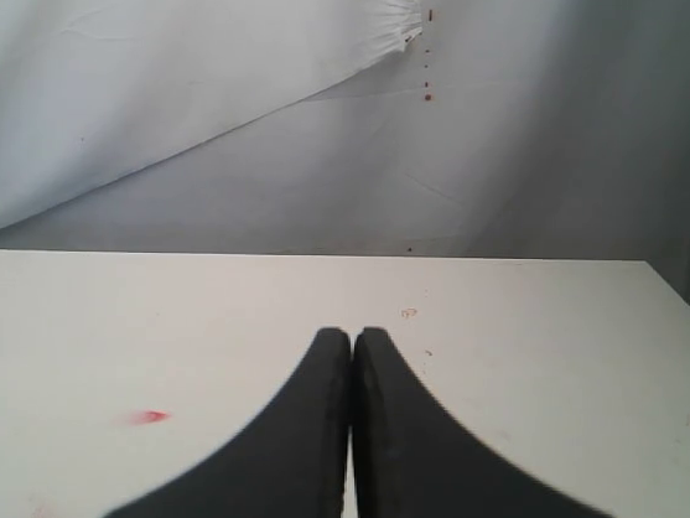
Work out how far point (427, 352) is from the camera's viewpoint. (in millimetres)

It's roughly 540 mm from the lens.

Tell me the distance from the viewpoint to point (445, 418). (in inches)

About 3 in.

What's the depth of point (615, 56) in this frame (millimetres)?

Around 884 mm.

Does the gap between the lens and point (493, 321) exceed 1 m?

nope

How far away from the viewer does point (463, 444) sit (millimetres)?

Roughly 76 mm.

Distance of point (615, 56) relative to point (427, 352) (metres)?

It comes to 0.60 m.

